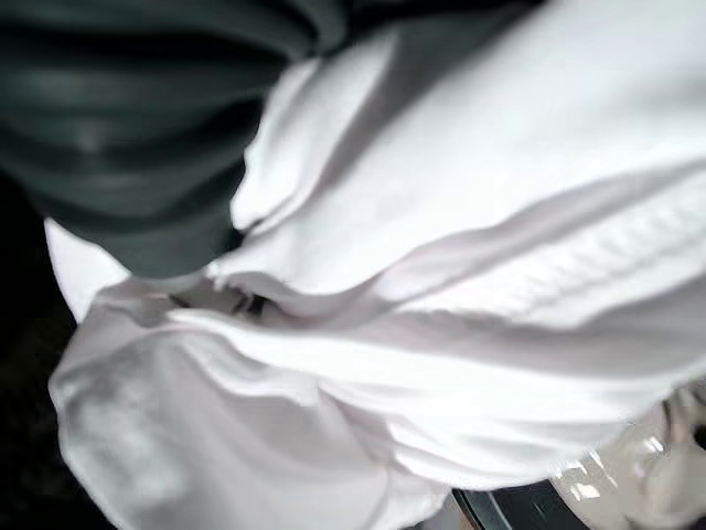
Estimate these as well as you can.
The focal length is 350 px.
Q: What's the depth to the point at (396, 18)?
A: approximately 0.063 meters
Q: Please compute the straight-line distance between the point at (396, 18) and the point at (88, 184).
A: approximately 0.072 meters
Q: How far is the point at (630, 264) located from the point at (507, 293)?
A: approximately 0.020 meters
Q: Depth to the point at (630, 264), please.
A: approximately 0.061 meters
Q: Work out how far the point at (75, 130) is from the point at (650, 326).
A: approximately 0.116 meters
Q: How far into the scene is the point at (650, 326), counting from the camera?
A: approximately 0.065 meters
